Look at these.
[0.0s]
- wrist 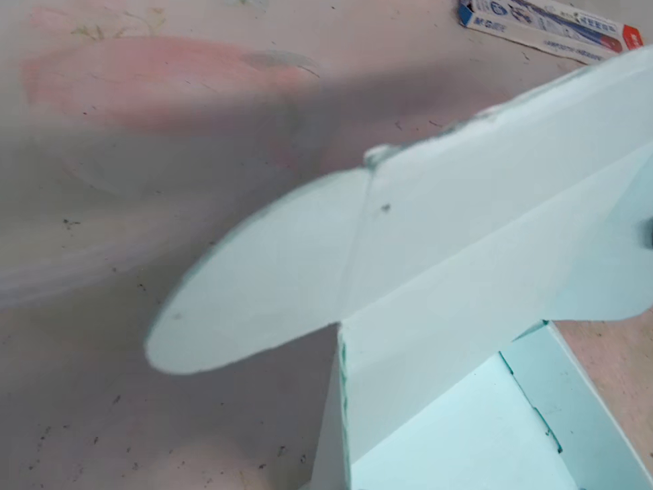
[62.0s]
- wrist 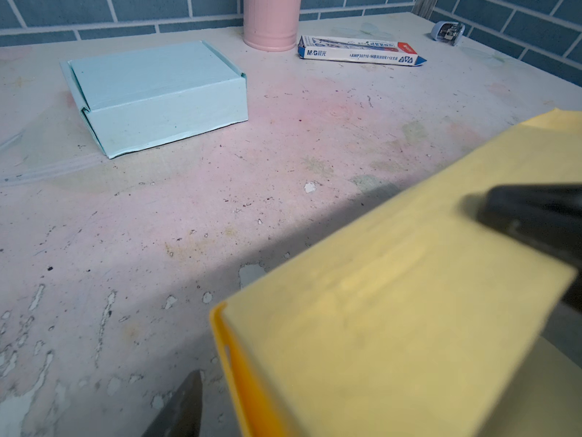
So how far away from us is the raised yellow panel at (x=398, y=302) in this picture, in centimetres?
4.9 cm from the camera.
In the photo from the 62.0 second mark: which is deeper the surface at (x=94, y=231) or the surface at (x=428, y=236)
My answer is the surface at (x=94, y=231).
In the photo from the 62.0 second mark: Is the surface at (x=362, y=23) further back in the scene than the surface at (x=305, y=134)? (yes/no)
yes
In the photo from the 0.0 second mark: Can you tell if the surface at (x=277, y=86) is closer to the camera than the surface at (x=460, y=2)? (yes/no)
yes
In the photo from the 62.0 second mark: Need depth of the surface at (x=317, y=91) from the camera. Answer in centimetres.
About 35.4 cm.
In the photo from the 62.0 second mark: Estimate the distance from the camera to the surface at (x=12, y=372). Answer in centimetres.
Roughly 11.1 cm from the viewpoint.
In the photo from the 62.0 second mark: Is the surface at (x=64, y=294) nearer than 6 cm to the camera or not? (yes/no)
no
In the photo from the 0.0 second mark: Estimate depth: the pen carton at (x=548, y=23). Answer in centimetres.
The depth is 40.0 cm.
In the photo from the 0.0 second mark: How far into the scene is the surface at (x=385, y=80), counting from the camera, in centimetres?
Approximately 34.4 cm.
